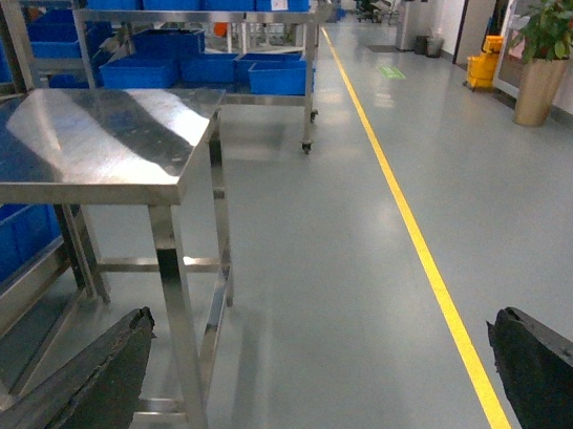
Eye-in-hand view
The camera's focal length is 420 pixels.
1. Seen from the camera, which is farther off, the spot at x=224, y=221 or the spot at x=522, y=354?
spot at x=224, y=221
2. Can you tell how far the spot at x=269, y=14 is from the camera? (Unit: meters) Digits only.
2.64
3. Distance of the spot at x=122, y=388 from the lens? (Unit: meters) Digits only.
0.08
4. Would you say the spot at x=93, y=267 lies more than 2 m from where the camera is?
no
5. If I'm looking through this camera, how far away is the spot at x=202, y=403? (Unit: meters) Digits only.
0.96
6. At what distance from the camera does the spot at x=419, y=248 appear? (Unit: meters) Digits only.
1.95
